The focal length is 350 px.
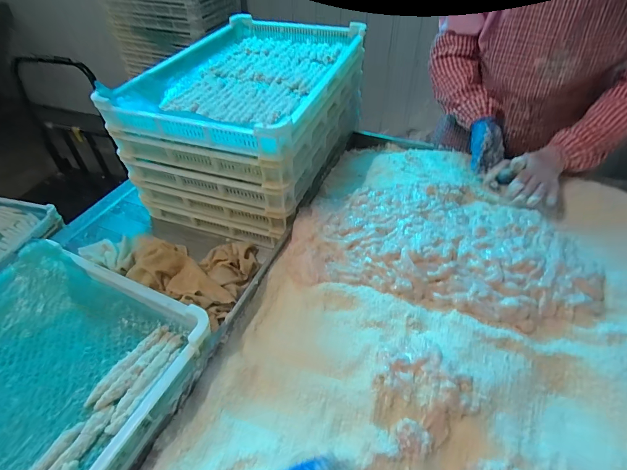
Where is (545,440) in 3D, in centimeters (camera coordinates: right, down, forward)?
(28.6, 25.3, 43.2)

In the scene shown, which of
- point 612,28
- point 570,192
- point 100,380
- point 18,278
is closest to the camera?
point 100,380

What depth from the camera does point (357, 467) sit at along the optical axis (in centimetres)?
41.0

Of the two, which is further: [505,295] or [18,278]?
[18,278]

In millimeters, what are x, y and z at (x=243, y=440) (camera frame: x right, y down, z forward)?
(-92, 270, 458)

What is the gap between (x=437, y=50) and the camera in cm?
88.8

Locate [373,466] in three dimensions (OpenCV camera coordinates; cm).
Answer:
(7.0, 27.0, 40.8)

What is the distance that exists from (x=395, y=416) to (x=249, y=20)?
3.550 feet

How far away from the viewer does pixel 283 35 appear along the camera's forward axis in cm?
103.9

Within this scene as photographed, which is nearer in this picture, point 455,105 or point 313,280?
point 313,280

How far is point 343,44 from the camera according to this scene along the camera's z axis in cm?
95.0

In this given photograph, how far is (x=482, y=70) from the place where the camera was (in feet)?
2.768

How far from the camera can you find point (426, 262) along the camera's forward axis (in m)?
0.555

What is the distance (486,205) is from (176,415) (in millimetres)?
657

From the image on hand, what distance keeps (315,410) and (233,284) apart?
295 millimetres

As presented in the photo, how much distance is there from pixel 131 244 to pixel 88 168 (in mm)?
1690

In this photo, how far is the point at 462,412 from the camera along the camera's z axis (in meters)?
0.424

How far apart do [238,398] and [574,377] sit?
470 millimetres

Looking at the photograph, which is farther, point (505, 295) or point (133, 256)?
point (133, 256)

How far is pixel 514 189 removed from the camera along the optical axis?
726 millimetres

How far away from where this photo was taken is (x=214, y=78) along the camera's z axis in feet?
2.689

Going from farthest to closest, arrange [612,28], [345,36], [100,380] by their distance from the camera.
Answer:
[345,36] → [612,28] → [100,380]

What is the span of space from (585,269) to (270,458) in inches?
21.82
